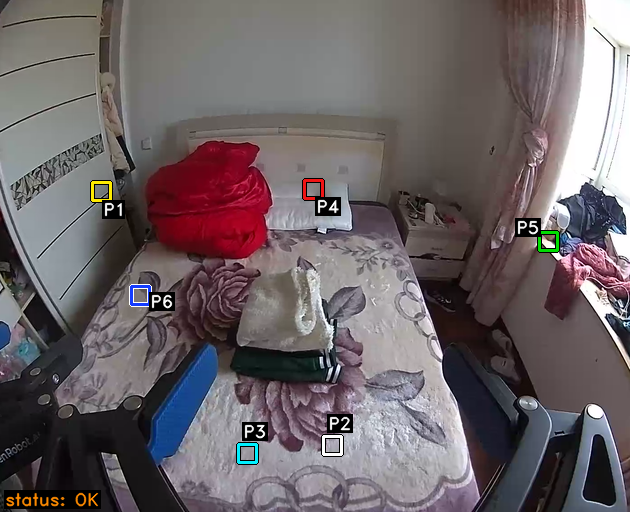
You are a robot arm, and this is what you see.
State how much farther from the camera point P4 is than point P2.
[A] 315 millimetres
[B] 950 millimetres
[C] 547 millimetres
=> B
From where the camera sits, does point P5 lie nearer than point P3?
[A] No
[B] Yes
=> A
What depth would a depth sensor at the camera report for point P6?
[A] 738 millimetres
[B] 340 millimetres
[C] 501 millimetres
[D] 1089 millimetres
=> D
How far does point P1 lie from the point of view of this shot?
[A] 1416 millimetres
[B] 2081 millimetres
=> A
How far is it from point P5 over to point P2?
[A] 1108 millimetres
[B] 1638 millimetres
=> B
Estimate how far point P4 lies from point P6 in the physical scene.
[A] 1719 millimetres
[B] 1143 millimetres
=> B
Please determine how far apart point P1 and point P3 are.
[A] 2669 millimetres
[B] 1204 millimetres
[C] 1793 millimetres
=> C
